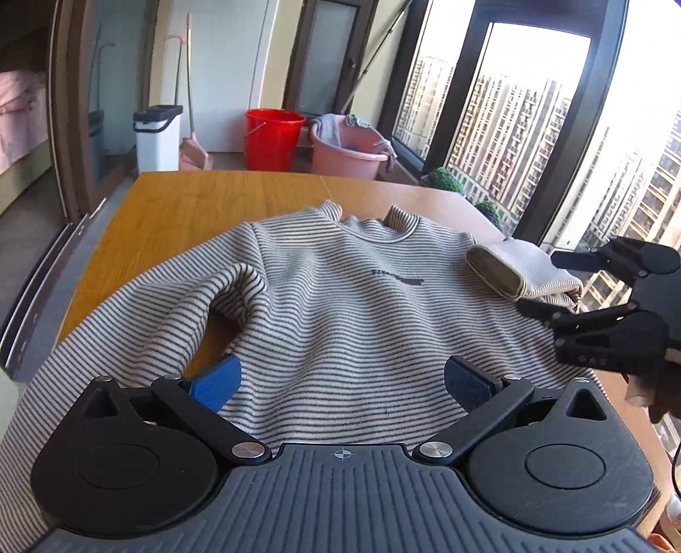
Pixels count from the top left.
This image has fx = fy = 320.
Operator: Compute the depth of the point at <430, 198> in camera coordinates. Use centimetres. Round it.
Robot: Approx. 48 centimetres.
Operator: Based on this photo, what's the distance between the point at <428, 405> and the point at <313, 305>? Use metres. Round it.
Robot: Approx. 0.10 metres.
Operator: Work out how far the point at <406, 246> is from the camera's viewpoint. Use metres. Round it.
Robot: Approx. 0.30 metres.
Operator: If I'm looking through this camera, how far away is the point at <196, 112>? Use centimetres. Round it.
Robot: Approx. 154 centimetres.
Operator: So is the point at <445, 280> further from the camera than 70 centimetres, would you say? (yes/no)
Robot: No.
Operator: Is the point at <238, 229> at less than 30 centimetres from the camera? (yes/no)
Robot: Yes.
